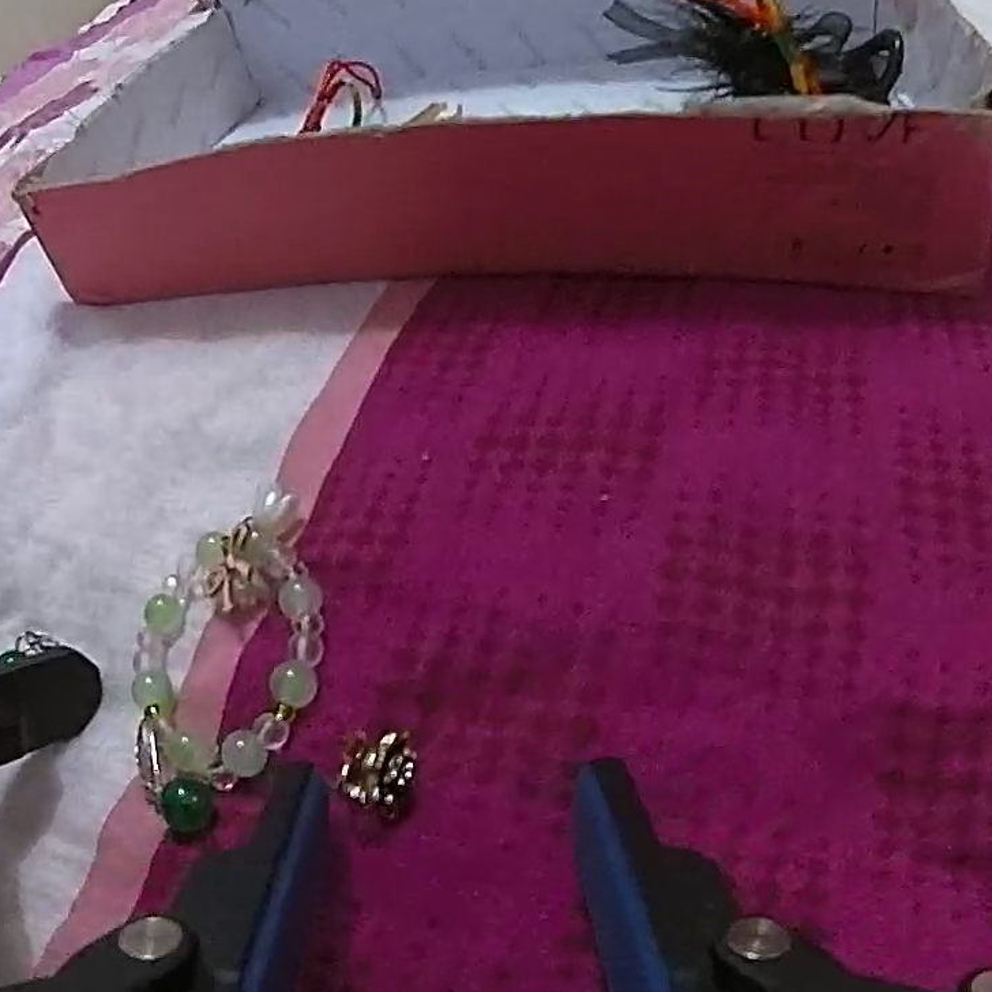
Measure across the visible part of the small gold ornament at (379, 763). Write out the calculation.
True size ~ 1.3 cm
Endpoints: (370, 811), (386, 730)
Size in the image = sqrt((386 - 370)**2 + (811 - 730)**2) = 83 px
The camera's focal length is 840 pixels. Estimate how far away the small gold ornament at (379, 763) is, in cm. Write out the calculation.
Distance from the camera = focal length * true size / size in the image = 840 * 1.3 / 83 = 13.2 cm
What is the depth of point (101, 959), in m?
0.072
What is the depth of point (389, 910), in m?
0.116
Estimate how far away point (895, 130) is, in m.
0.140
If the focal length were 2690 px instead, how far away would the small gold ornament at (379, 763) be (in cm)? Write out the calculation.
Distance from the camera = focal length * true size / size in the image = 2690 * 1.3 / 83 = 42.1 cm
